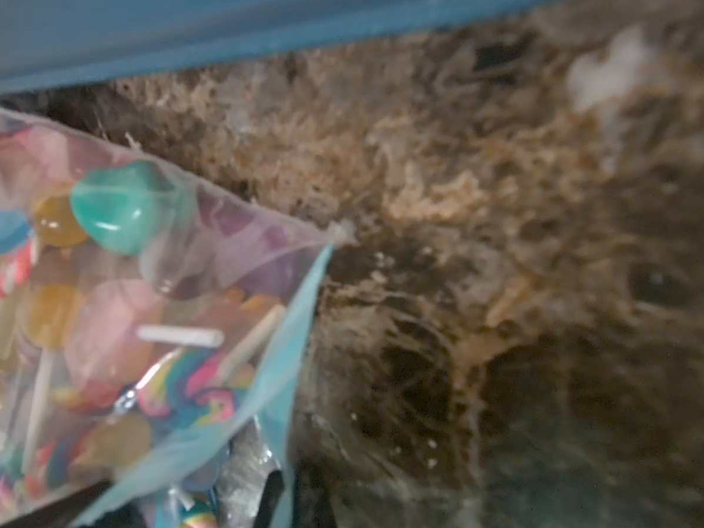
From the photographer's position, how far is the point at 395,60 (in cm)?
6.3

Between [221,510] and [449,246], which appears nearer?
[449,246]

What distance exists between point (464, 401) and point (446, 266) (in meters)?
0.023

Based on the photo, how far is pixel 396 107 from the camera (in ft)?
0.214

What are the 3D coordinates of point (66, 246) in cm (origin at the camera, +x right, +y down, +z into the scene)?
(-6.5, -0.4, 8.1)

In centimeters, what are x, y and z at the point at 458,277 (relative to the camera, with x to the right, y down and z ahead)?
(1.7, 0.2, 6.9)

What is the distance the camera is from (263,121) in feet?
0.246

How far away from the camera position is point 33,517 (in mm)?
76

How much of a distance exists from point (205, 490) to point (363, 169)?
9.5 centimetres

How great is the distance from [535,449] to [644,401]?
0.057 feet

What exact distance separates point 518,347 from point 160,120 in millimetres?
84

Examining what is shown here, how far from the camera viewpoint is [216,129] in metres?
0.080

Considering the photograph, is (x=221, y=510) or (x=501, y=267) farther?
(x=221, y=510)

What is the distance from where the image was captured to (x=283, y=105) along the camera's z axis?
72 millimetres

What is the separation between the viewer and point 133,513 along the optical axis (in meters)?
0.087

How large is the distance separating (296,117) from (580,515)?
79 millimetres

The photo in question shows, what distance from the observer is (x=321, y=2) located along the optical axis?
60mm

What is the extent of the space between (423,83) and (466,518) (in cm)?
7.4

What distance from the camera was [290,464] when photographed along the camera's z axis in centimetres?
9.7

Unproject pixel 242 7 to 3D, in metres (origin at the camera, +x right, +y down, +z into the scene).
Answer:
(-0.019, -0.041, 0.065)
